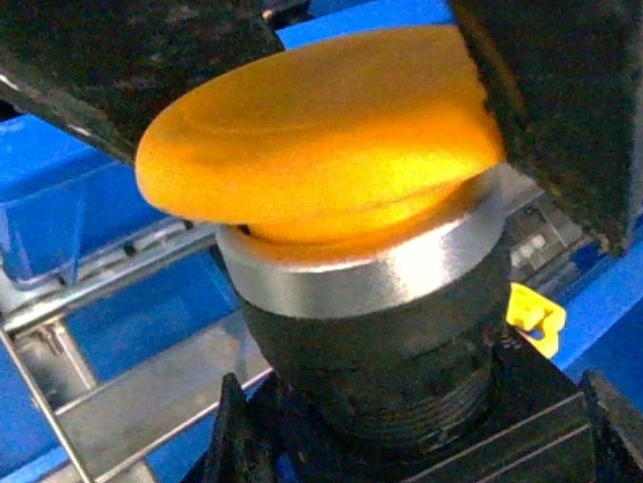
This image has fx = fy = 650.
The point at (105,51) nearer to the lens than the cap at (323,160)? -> No
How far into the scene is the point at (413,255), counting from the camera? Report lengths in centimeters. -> 6.1 cm
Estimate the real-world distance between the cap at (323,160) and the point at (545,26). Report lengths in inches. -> 0.8 in
